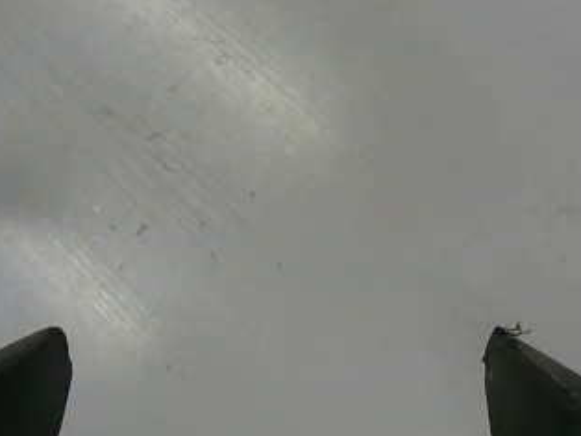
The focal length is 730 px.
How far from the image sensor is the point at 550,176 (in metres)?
0.37

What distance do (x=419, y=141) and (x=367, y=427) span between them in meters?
0.15

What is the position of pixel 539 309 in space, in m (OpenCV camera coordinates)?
(0.127, 0.047, 0.366)

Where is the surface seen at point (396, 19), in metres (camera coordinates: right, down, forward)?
(0.056, -0.105, 0.390)

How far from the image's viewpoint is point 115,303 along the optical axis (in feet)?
1.28

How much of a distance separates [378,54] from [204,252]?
0.14m

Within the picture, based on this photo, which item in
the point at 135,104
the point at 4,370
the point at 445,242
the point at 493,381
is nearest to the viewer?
the point at 4,370

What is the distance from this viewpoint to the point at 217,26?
401 millimetres

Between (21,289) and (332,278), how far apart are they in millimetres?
171

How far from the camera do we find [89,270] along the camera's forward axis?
1.297ft

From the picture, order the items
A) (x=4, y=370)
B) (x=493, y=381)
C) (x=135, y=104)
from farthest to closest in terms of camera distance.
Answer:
(x=135, y=104) → (x=493, y=381) → (x=4, y=370)

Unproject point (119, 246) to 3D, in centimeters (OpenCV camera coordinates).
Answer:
(-9.3, 1.6, 39.5)

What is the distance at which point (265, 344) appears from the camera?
1.247 ft

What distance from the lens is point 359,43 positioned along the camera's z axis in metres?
0.39

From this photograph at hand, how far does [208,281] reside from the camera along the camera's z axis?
387mm

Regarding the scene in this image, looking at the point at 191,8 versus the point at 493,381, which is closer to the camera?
the point at 493,381

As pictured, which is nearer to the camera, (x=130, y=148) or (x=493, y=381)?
(x=493, y=381)

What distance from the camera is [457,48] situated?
38.4 cm

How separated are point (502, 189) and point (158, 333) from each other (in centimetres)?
19.6

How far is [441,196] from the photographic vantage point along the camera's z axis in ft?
1.24

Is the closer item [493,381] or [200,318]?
[493,381]

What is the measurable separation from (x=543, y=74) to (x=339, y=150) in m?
0.11
